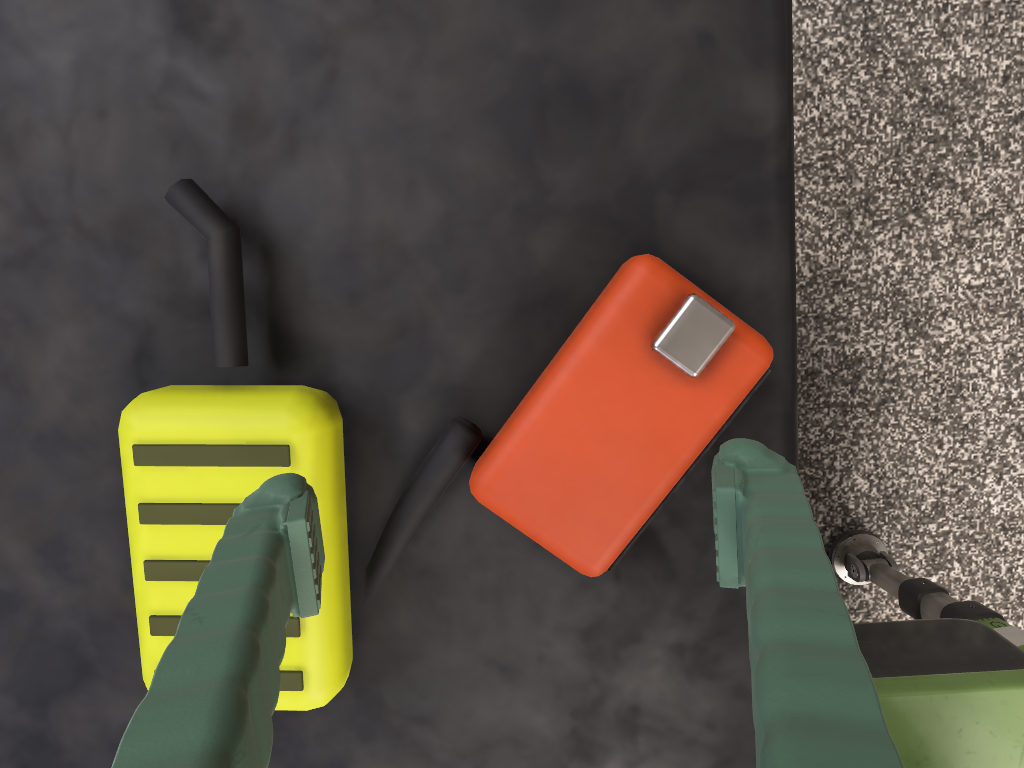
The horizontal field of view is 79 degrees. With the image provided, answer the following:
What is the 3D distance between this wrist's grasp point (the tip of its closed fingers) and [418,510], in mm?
100

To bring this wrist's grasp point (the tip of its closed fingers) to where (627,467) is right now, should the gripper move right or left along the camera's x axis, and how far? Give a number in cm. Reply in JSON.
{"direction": "right", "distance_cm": 5.1}

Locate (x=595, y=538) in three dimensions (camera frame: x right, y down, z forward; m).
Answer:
(0.039, 0.071, 0.286)

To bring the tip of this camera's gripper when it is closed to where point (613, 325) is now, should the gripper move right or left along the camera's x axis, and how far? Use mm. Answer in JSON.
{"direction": "right", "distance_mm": 43}

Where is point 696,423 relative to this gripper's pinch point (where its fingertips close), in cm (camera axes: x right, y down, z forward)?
(8.1, -2.8, 4.8)

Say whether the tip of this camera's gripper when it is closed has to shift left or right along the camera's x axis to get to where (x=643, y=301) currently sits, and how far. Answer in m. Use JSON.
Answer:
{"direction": "right", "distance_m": 0.056}

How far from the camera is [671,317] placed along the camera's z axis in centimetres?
26.5

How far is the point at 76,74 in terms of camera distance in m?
0.294

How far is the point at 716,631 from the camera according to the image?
32.9 cm

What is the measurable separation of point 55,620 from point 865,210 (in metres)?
1.136

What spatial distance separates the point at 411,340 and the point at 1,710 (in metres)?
0.314

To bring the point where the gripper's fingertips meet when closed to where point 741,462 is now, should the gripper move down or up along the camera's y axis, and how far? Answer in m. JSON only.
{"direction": "up", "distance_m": 0.020}

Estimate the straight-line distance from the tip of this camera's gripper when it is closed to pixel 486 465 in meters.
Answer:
0.059

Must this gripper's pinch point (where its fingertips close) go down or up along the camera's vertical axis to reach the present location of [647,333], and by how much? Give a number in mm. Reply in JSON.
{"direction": "up", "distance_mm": 68}

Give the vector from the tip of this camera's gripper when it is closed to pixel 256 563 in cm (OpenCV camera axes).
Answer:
(-6.8, 0.1, -6.7)

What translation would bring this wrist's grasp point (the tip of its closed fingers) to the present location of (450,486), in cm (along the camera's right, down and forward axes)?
(-3.3, 0.7, 9.1)

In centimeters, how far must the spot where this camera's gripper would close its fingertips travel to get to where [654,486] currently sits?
8.3

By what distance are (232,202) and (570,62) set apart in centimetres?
17.5

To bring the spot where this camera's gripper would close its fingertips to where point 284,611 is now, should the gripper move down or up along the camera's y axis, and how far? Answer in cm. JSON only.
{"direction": "down", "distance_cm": 1.9}

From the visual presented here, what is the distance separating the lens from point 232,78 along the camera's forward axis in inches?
11.54
